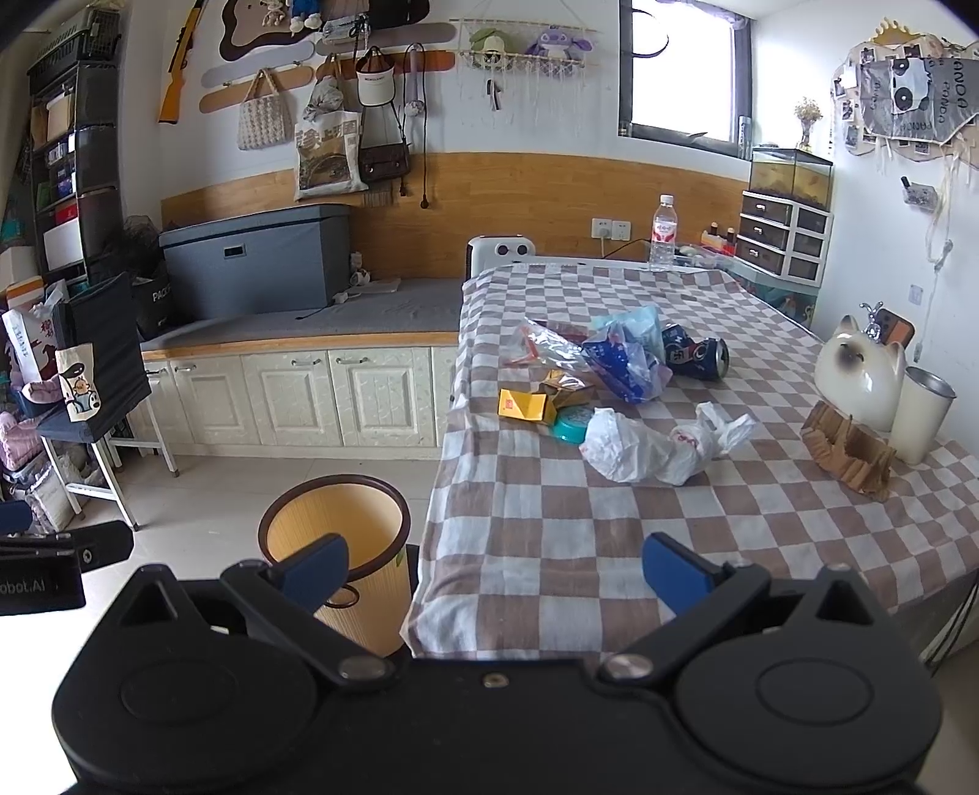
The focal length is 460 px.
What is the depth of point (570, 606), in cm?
26.6
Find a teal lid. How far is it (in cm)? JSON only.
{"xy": [573, 421], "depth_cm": 43.2}
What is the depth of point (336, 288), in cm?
160.7
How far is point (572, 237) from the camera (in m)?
1.781
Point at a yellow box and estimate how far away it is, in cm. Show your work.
Location: (528, 406)
Edges: (500, 401), (556, 411)
Size in the image = √((556 − 500)² + (411 − 401)²) = 57 px
True size ≈ 5.8 cm
Distance from the camera = focal length × true size ÷ size in the image = 460 × 5.8 ÷ 57 = 46.8 cm
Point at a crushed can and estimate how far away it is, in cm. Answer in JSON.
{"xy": [705, 360], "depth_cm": 53.9}
